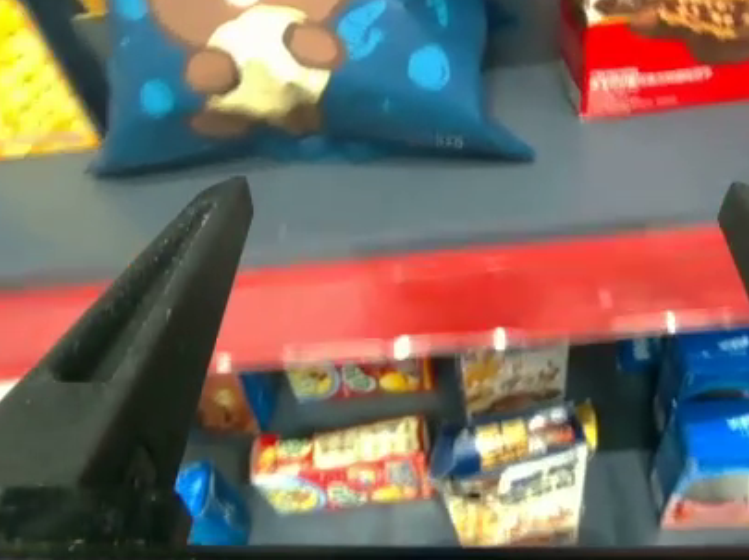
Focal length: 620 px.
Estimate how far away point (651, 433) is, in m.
0.570
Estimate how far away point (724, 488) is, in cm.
47.3
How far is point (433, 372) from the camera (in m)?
0.599
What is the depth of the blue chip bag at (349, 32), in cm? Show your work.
Actual size ≈ 14.6 cm
Endpoints: (116, 34), (486, 31)
Apparent size = √((486 − 116)² + (34 − 31)²) = 370 px
Distance = focal length × actual size / apparent size = 620 × 14.6 / 370 = 24.5 cm
